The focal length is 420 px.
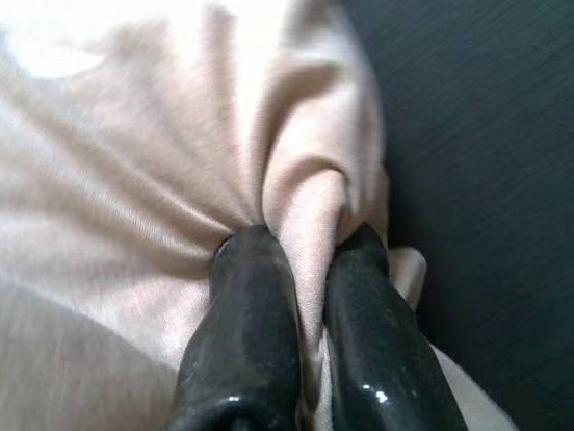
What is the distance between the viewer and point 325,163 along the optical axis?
0.08 m

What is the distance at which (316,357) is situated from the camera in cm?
6.5

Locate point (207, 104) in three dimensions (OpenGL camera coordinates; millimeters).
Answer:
(-17, 24, -88)

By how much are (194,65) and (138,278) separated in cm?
4.7

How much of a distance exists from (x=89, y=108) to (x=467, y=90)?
0.14 metres

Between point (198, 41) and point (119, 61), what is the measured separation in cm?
1.8

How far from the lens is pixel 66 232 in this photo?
0.08 metres

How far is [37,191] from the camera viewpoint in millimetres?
84

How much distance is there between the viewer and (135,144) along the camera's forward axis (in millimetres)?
87

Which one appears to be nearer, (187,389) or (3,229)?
(187,389)

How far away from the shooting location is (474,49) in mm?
163

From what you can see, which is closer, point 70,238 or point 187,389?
point 187,389

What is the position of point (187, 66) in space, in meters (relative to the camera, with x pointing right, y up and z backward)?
(-0.022, 0.032, -0.090)

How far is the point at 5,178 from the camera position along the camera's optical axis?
83mm

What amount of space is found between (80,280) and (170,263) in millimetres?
18

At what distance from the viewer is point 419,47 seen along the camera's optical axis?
0.564 ft

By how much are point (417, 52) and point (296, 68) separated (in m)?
0.11

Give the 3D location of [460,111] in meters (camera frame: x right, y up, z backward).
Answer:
(0.069, 0.041, -0.168)

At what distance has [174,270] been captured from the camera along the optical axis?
0.09 metres

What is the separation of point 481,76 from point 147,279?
0.15m

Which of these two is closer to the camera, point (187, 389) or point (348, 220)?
point (187, 389)
